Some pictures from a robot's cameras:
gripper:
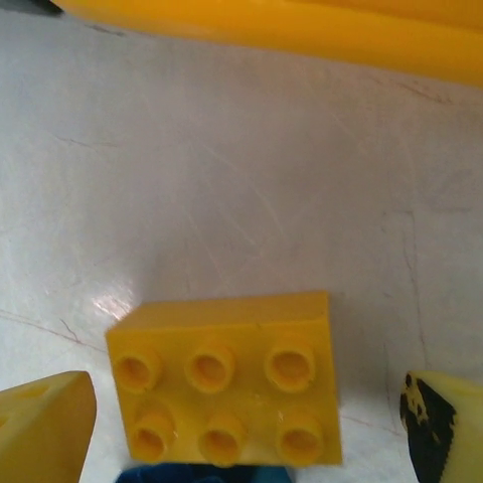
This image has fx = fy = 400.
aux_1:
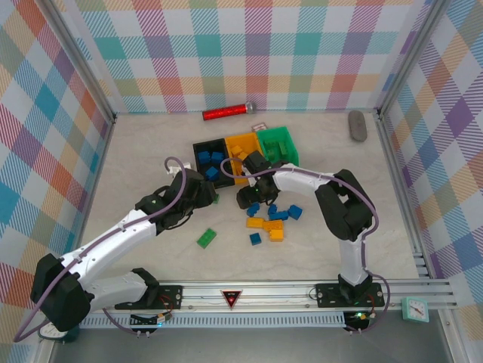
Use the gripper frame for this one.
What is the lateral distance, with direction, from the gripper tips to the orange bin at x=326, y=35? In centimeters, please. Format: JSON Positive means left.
{"left_cm": -1.0}
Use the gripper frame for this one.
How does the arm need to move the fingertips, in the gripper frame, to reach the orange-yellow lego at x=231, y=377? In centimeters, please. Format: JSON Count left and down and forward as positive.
{"left_cm": 0.3, "down_cm": -1.4, "forward_cm": -0.9}
